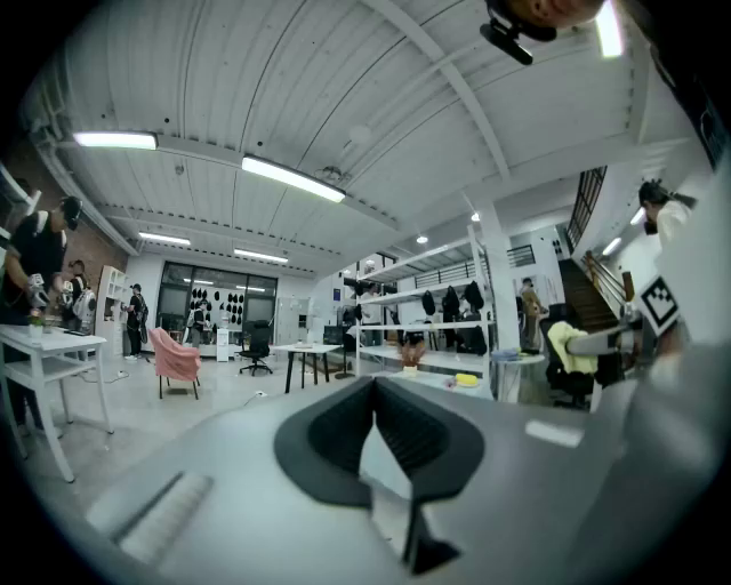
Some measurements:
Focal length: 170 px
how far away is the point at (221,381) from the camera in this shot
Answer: Approximately 2.19 m.
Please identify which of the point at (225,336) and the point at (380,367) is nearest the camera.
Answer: The point at (380,367).
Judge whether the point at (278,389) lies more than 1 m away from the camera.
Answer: Yes.
